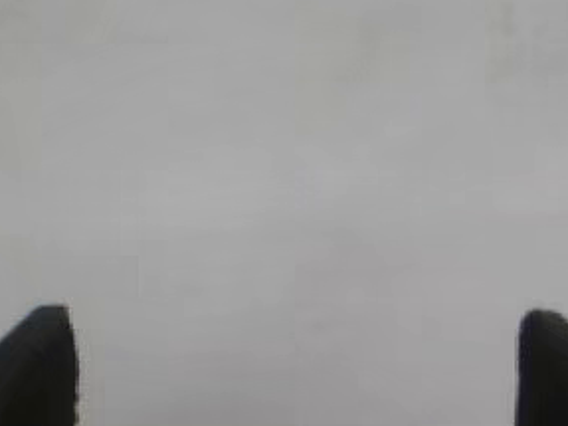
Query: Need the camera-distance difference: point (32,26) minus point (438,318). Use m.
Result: 0.125 meters
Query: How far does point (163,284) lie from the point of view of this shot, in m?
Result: 0.409 meters
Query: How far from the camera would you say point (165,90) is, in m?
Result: 0.473 meters
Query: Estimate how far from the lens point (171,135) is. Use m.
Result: 0.455 meters
